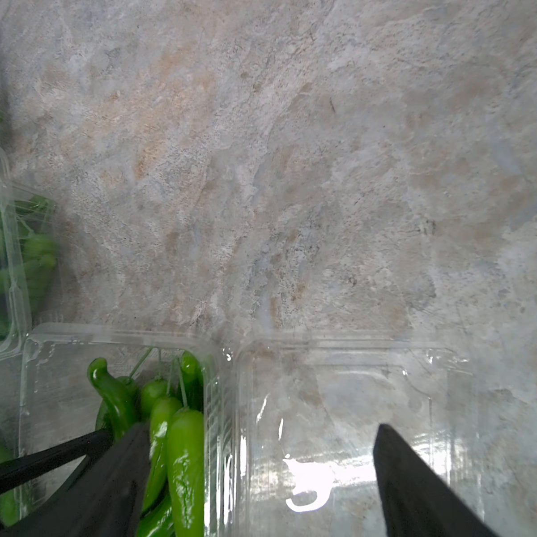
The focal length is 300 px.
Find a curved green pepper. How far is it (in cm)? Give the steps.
Location: (185, 439)
Edges: (167, 472), (204, 472)
Apparent size = 204 − 167 = 37 px
Physical size ≈ 2.1 cm
Depth = focal length × physical size / apparent size = 300 × 2.1 / 37 = 17.0 cm
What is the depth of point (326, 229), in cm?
19.3
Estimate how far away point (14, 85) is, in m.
0.273
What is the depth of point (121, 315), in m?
0.233
